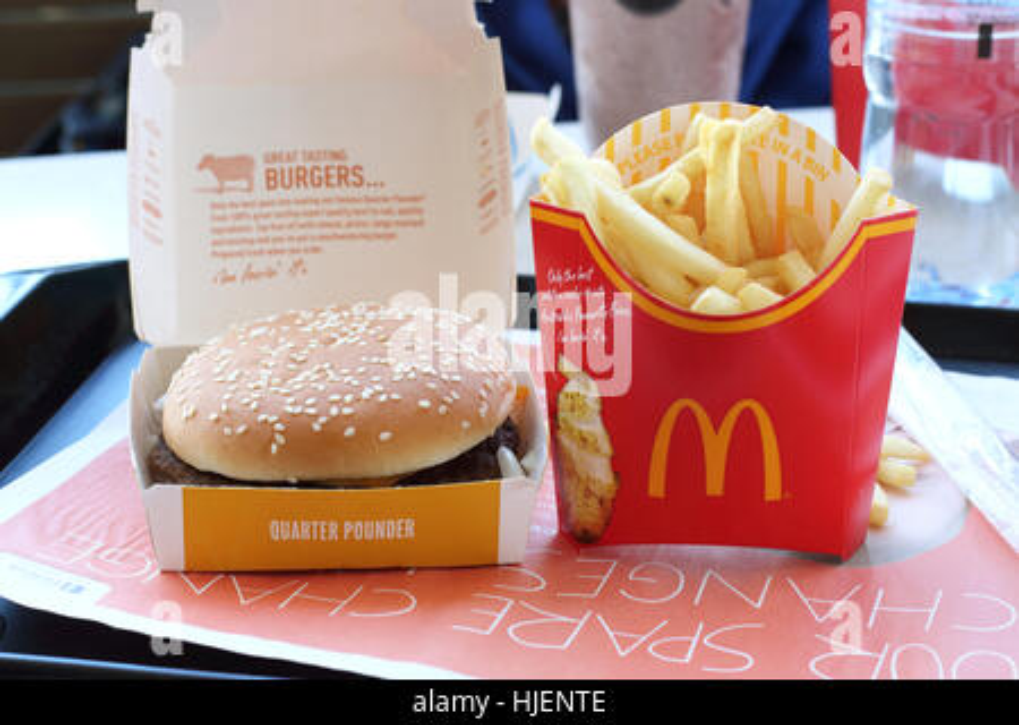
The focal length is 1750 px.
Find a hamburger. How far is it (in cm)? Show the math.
Location: (343, 404)
Opposite edges: (161, 413), (524, 390)
Size in pixels = sqrt((524 - 161)^2 + (413 - 390)^2) = 364 px
Real size ≈ 10.2 cm
Distance = focal length * real size / size in pixels = 1750 * 10.2 / 364 = 49.0 cm
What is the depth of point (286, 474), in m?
0.478
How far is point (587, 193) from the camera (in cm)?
46.8
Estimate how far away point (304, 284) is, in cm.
59.3
